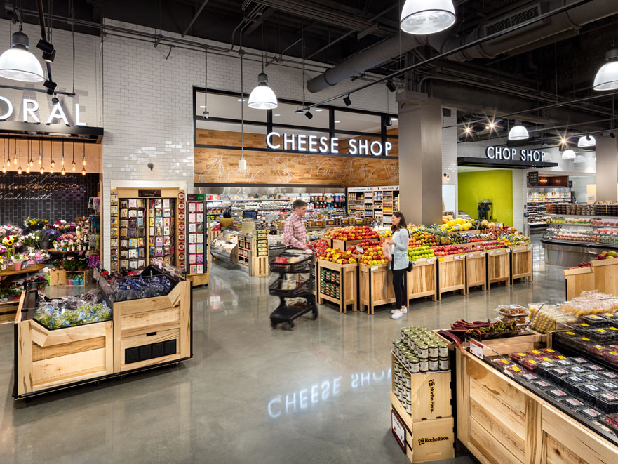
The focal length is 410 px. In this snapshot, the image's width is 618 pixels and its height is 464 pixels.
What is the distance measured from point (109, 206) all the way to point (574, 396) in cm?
862

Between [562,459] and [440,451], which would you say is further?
[440,451]

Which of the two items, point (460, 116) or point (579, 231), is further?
point (460, 116)

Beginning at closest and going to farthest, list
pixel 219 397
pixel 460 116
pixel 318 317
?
1. pixel 219 397
2. pixel 318 317
3. pixel 460 116

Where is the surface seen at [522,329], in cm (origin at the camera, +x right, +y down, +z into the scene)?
(160, 73, 297)

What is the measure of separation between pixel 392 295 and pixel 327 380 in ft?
9.95

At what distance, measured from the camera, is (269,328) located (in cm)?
606

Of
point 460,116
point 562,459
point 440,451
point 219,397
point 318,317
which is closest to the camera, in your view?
point 562,459

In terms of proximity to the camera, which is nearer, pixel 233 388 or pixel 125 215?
pixel 233 388

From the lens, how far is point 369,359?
473 cm

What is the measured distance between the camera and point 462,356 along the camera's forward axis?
110 inches

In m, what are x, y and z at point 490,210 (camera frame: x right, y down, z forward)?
(9.26, -1.11, 20.31)

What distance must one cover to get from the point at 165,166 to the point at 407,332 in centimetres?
744

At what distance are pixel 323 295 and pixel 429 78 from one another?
575 cm

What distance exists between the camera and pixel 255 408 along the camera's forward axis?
3659mm

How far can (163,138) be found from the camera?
29.7 feet

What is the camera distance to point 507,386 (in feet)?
7.59

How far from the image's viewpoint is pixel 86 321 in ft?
13.9

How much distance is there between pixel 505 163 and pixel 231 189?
37.4ft

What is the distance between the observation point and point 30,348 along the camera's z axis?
3.89m

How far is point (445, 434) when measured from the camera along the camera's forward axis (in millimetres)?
2809

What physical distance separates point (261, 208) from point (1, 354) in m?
10.8

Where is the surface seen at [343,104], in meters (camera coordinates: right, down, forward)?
(0.97, -3.53, 11.25)
